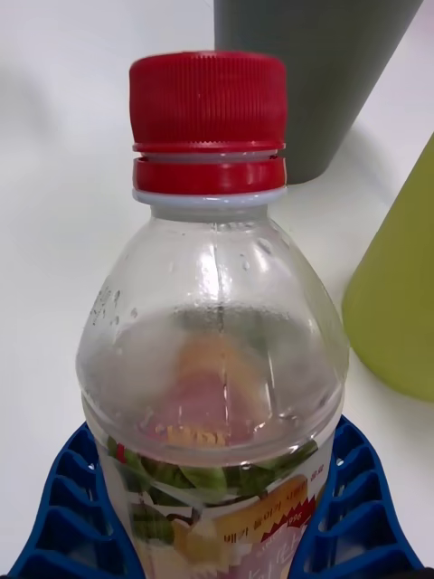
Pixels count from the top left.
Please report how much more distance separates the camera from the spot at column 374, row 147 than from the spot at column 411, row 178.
9.4 inches

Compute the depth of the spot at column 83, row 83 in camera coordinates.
19.8 inches

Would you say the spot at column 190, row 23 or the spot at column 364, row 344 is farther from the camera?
The spot at column 190, row 23

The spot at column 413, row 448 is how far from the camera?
11.6 inches

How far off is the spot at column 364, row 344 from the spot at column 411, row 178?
5.8 inches

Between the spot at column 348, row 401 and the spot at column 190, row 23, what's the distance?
25.7 inches

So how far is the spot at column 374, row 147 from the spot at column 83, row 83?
16.4 inches

